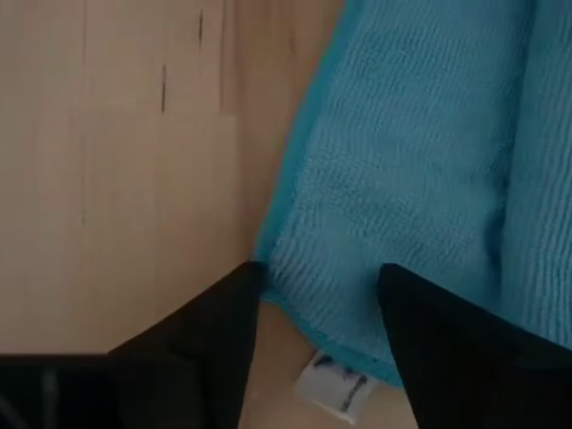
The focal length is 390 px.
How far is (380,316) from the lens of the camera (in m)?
0.104

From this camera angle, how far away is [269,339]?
0.101 meters

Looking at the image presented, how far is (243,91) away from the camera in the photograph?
10.5cm

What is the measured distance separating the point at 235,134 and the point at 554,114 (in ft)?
0.285

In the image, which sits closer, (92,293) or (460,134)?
(92,293)

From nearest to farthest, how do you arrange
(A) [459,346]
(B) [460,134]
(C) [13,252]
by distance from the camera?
(A) [459,346]
(C) [13,252]
(B) [460,134]

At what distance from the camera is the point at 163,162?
0.325 ft

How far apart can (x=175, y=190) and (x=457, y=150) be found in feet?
0.261

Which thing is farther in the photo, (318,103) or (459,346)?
(318,103)

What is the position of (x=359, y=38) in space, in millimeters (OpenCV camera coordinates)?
(21, -51, 111)

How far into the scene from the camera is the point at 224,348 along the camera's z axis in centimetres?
7.2

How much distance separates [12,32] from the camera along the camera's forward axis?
9.5cm

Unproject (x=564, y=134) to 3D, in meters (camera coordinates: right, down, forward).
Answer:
(0.075, -0.022, 0.102)

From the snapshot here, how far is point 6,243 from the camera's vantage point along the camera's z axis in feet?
0.286

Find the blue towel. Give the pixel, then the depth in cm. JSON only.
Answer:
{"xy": [443, 156], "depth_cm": 11.0}

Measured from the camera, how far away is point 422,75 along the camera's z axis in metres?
0.112

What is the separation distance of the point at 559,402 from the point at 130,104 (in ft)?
0.341

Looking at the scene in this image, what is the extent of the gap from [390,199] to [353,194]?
0.010m

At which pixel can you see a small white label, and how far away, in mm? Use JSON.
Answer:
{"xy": [330, 384], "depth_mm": 101}
